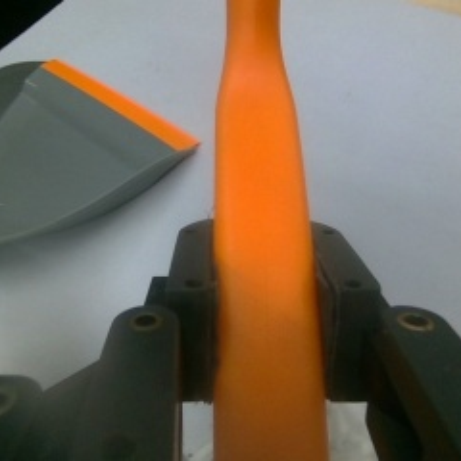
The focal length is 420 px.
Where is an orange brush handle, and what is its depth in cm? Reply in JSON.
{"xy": [269, 394], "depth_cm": 7.6}
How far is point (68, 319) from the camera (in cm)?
23.0
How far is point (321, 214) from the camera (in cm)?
22.6
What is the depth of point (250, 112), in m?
0.107
